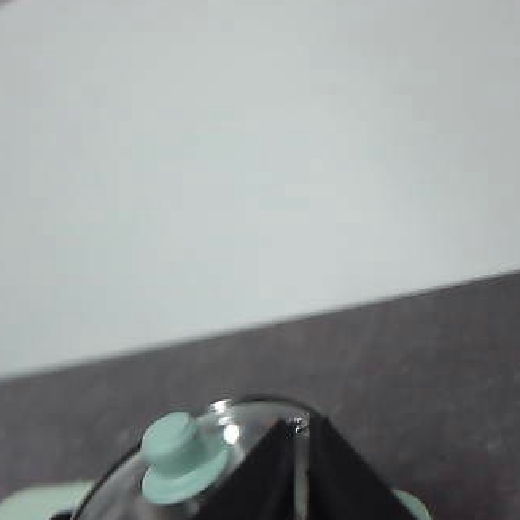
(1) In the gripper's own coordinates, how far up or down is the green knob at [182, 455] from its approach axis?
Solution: 14.4 cm down.
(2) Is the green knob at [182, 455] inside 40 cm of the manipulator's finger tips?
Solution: Yes.
